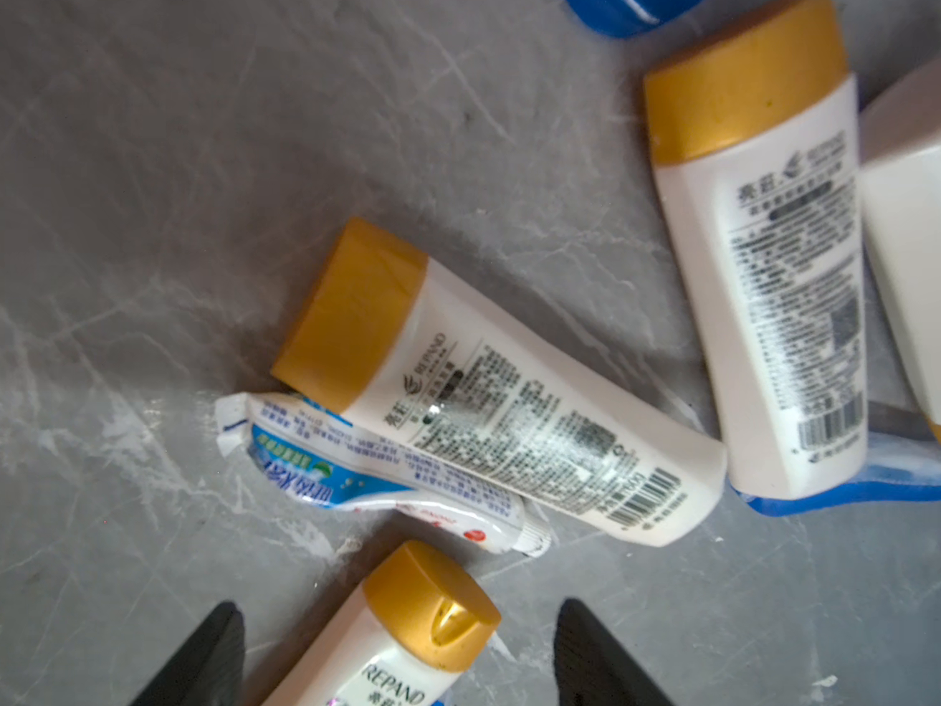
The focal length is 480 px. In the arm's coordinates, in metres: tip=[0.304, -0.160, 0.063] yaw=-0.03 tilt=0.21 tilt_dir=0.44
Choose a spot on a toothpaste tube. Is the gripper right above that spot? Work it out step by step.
Toothpaste tube: pixel (339, 467)
Where the gripper would land: (380, 522)
Gap right in the picture ≈ -0.009 m
Gap up in the picture ≈ 0.014 m
Picture right, in the arm's axes = (cos(yaw), sin(yaw)) = (cos(-0.03), sin(-0.03)) = (1.000, -0.030)
Picture up, in the arm's axes = (-sin(yaw), cos(yaw)) = (0.030, 1.000)
Move = gap right × picture right + gap up × picture up = -0.009 × (1.000, -0.030) + 0.014 × (0.030, 1.000) = (-0.009, 0.014) m
Target = tip + move = (0.304, -0.160) + (-0.009, 0.014) = (0.295, -0.146) m
Distance to move = √((-0.009)² + 0.014²) = 0.017 m
Lined up (within 0.02 m)? 0.017 < 0.02, so yes
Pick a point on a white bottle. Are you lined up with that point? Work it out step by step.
White bottle: pixel (750, 97)
Where the gripper would land: (380, 522)
Gap right in the picture ≈ 0.075 m
Gap up in the picture ≈ 0.090 m
Picture right, in the arm's axes = (cos(yaw), sin(yaw)) = (cos(-0.03), sin(-0.03)) = (1.000, -0.030)
Picture up, in the arm's axes = (-sin(yaw), cos(yaw)) = (0.030, 1.000)
Move = gap right × picture right + gap up × picture up = 0.075 × (1.000, -0.030) + 0.090 × (0.030, 1.000) = (0.078, 0.088) m
Target = tip + move = (0.304, -0.160) + (0.078, 0.088) = (0.382, -0.072) m
Distance to move = √(0.078² + 0.088²) = 0.118 m
Lined up (within 0.02 m)? 0.118 ≥ 0.02, so no
